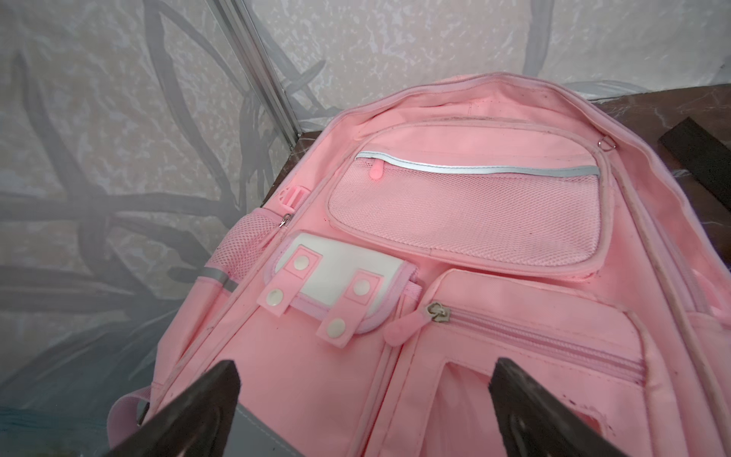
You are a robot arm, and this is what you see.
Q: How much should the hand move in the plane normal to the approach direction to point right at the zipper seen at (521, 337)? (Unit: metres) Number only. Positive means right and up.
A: (+0.086, -0.025)
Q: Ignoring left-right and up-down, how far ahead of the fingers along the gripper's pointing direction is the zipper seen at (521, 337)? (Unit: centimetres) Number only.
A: 3.7
